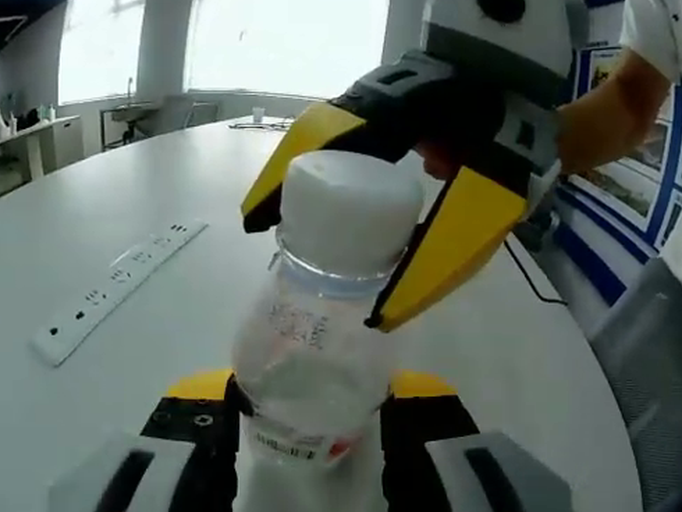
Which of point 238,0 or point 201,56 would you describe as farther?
point 201,56

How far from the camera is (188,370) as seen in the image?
18.9 cm

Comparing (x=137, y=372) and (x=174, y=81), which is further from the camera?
(x=174, y=81)

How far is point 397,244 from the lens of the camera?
2.75 inches

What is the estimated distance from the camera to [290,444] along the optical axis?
0.09m

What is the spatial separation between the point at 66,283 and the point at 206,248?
0.19 metres

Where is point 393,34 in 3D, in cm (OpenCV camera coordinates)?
(45.6, -169.4, 175.7)

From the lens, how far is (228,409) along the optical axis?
0.08m

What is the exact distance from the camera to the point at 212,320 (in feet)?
0.79

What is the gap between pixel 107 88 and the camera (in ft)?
7.01

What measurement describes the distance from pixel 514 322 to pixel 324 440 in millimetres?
319

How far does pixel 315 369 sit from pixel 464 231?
58 mm

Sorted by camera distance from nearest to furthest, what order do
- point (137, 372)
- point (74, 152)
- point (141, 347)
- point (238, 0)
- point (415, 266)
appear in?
point (415, 266) → point (137, 372) → point (141, 347) → point (238, 0) → point (74, 152)

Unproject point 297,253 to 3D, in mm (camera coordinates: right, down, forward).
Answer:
(-10, 0, 68)

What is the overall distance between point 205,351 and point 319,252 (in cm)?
19.3

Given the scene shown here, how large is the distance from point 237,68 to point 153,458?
9.141 ft

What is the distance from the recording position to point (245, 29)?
74.15 inches

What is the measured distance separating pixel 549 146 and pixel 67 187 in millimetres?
758

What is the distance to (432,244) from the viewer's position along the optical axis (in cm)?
7.8

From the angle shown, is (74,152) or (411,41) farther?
(74,152)

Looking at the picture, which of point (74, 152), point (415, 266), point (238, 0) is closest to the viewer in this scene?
point (415, 266)

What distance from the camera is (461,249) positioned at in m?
0.08

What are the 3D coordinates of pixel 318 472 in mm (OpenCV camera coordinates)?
(-10, 136, 147)
